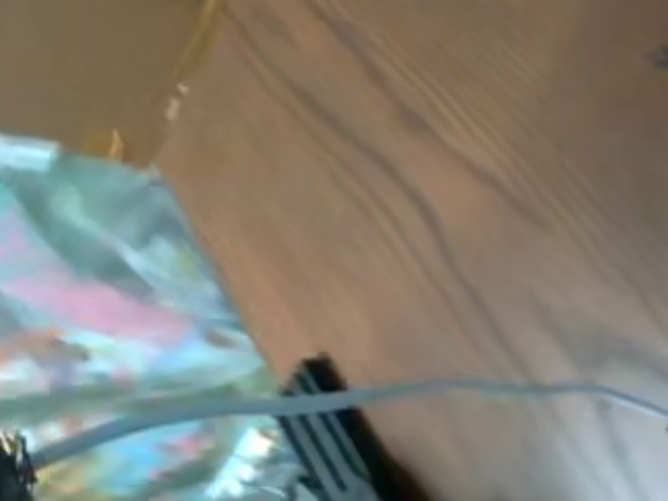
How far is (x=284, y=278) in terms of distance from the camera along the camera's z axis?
0.58m

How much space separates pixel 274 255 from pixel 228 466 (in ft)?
3.21

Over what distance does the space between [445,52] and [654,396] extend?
0.836ft

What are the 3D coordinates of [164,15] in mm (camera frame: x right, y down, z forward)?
(-168, -233, 669)

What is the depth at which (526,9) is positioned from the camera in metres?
0.41

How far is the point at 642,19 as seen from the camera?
0.36m

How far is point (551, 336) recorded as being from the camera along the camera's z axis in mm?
387

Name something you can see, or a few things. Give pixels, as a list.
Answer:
- white cable [472,388]

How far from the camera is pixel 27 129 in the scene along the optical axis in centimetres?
68.7

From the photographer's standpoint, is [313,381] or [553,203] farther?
[313,381]

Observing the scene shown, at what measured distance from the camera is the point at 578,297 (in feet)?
1.23

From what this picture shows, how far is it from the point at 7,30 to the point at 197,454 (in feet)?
3.08

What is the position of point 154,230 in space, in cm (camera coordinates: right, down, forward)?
(-23.1, -2.5, 86.7)

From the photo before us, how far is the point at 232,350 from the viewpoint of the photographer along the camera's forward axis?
3.743ft

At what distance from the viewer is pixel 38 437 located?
105.5cm

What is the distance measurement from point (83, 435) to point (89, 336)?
255 millimetres

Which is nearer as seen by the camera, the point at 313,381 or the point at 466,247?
the point at 466,247
